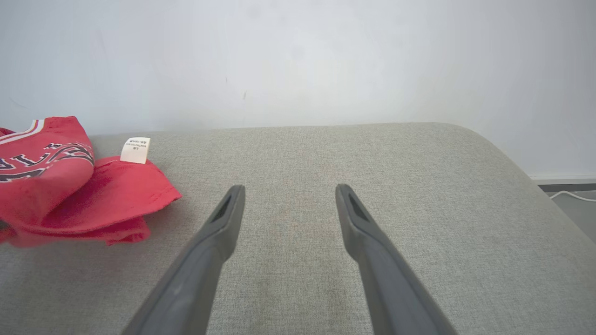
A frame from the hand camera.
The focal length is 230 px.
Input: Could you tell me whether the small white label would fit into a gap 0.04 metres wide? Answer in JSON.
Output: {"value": true}
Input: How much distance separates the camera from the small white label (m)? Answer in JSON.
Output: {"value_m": 0.240}
